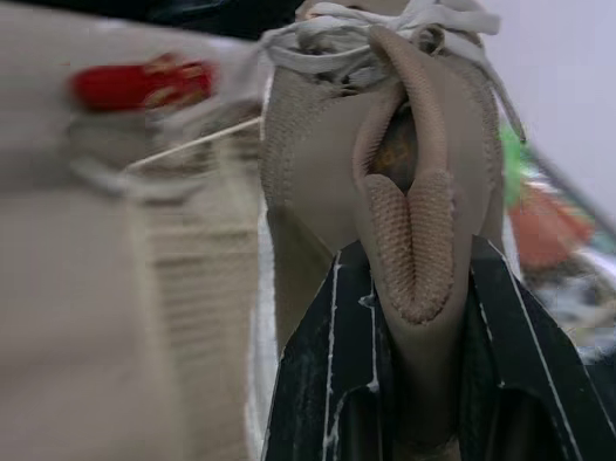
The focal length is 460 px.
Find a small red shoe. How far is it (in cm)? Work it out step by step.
Position in the image: (161, 82)
Opposite edges: (141, 64), (144, 107)
Size in pixels = sqrt((144 - 141)**2 + (107 - 64)**2) = 43 px
Real size ~ 5.0 cm
Distance = focal length * real size / size in pixels = 460 * 5.0 / 43 = 53.5 cm
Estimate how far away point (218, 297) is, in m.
0.397
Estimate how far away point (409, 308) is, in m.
0.065
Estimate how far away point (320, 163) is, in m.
0.110
